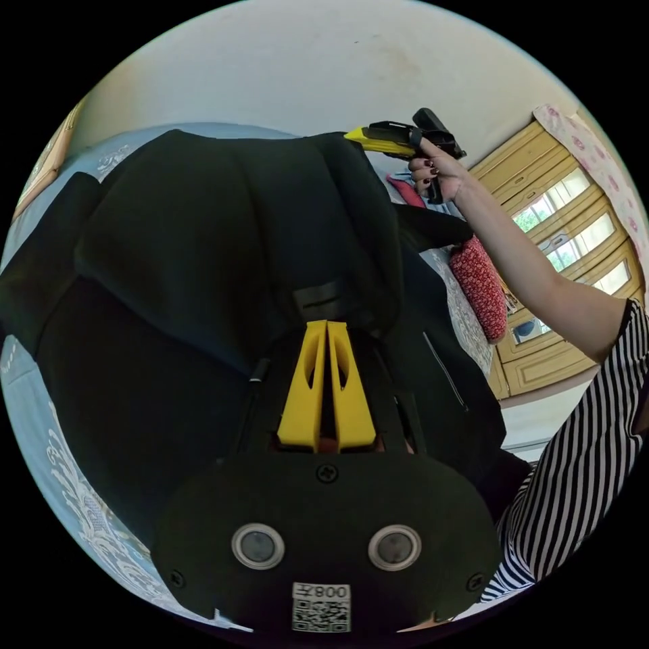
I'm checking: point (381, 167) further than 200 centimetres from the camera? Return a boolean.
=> False
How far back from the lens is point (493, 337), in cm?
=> 63 centimetres.
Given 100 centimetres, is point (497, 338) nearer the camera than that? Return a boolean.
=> True
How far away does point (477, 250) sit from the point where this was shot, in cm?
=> 58 centimetres.
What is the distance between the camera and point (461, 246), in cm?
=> 64 centimetres.
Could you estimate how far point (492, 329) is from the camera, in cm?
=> 62 centimetres.
